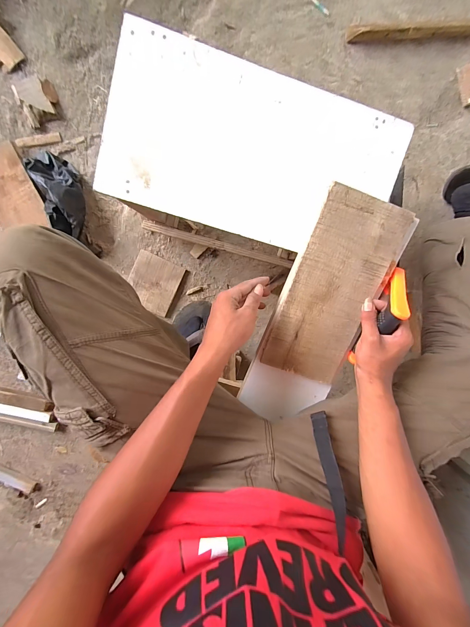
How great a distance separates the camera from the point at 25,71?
592 millimetres

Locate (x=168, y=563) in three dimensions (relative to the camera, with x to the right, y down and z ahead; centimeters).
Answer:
(-6.5, 24.6, 26.5)

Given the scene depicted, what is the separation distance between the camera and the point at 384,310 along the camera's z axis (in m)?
0.407

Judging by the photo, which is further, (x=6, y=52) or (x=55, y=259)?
(x=6, y=52)

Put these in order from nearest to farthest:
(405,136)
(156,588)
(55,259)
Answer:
(156,588)
(55,259)
(405,136)

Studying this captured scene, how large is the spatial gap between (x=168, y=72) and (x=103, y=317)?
34.0cm

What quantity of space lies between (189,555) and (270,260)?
50.8 cm

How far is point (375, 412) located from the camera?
378mm

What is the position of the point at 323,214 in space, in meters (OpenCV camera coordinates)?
(0.125, -0.140, 0.380)

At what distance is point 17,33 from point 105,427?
0.843 meters

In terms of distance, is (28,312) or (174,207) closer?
(28,312)

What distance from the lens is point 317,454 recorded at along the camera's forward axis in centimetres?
39.0

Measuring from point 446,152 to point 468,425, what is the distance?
0.633 metres

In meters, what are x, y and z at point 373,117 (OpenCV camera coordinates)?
(0.199, -0.281, 0.388)

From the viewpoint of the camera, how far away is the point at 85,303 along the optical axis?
31.7cm

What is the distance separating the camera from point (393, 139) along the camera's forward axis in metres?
0.393

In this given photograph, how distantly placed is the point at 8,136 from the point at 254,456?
2.774 ft

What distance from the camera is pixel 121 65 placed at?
35.6 cm

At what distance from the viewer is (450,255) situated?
1.864 feet

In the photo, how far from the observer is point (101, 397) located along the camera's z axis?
32.0 centimetres

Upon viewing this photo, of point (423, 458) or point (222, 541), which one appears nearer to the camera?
point (222, 541)

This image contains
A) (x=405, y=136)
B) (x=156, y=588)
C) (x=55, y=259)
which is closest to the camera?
(x=156, y=588)

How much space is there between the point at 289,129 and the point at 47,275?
37.0cm
